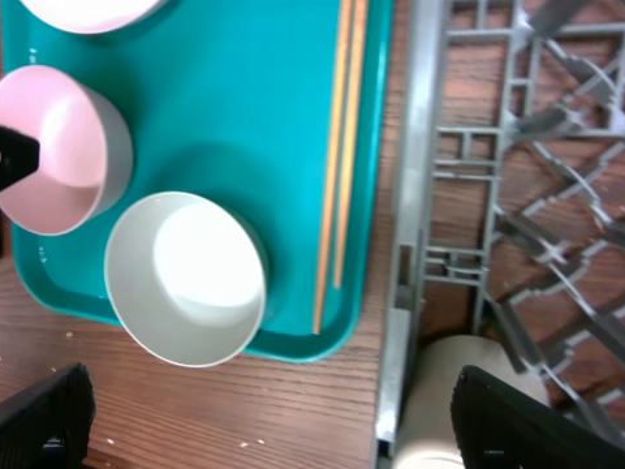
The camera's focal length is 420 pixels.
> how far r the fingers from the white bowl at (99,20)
12.6 in
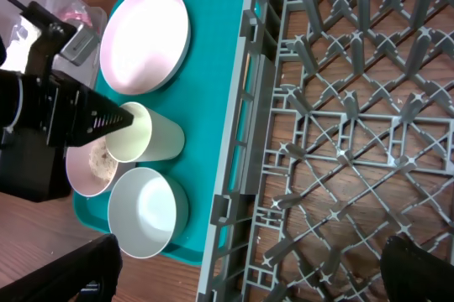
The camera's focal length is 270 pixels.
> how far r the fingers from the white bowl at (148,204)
14.1 in
